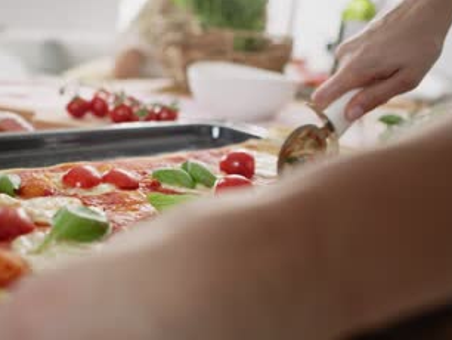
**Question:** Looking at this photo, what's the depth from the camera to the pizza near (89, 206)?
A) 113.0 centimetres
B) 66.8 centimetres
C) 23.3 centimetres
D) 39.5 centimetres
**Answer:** B

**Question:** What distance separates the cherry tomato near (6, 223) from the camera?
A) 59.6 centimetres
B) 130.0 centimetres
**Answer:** A

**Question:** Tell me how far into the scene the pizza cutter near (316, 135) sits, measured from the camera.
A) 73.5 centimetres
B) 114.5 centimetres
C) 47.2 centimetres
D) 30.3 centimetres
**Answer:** A

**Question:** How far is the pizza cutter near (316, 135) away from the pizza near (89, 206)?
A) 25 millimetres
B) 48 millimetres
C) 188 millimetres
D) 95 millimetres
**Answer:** C

